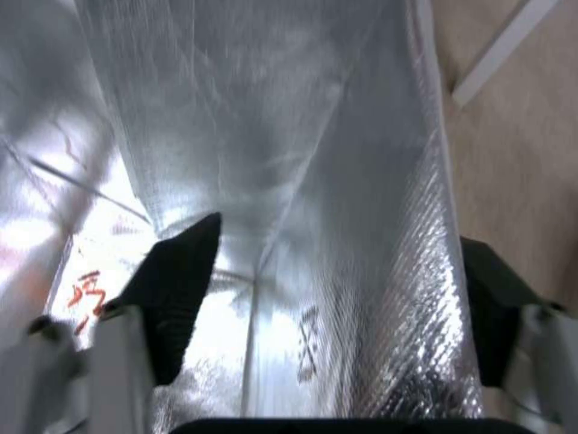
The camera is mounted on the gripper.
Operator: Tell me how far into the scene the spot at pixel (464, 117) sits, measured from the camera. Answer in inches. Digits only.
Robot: 21.6
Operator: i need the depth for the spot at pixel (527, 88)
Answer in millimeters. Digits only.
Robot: 646
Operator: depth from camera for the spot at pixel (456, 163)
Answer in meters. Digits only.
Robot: 0.494
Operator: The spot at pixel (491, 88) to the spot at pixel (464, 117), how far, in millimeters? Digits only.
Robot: 125
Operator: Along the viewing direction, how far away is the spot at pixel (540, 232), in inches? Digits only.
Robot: 19.3
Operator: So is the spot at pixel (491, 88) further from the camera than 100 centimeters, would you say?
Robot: no
